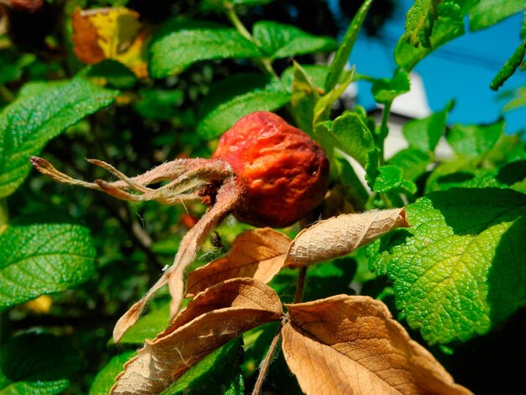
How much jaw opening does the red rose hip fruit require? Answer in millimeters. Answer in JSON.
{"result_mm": 25}
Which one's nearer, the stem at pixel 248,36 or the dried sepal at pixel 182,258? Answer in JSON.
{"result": "dried sepal"}
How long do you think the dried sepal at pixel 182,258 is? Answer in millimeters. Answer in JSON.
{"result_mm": 38}
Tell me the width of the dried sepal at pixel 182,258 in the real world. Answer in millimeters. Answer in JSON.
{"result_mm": 3}
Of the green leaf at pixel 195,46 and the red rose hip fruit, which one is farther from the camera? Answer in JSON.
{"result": "green leaf"}
